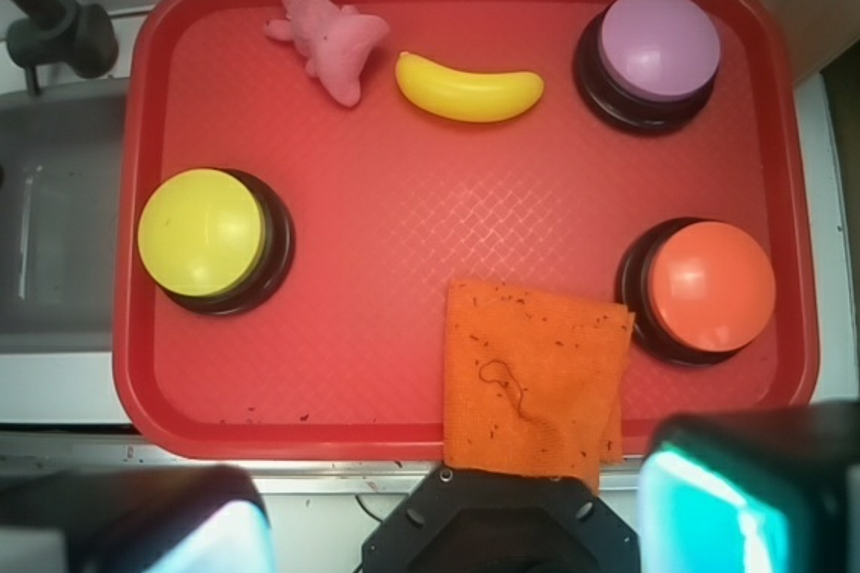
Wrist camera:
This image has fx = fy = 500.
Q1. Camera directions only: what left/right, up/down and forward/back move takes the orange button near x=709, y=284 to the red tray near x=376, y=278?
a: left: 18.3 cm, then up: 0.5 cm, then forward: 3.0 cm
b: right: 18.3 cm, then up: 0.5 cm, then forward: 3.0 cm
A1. a: left: 18.3 cm, then up: 0.5 cm, then forward: 3.0 cm

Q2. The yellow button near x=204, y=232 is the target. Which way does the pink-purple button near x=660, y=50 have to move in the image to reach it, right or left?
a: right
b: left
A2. b: left

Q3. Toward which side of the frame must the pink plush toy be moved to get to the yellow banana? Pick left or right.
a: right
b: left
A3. a: right

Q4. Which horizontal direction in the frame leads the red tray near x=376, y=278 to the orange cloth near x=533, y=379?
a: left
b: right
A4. b: right

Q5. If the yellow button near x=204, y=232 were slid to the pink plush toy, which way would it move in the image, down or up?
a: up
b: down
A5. a: up

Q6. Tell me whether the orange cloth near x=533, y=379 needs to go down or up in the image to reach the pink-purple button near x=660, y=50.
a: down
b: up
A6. b: up

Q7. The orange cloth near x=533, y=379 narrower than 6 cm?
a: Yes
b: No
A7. b: No

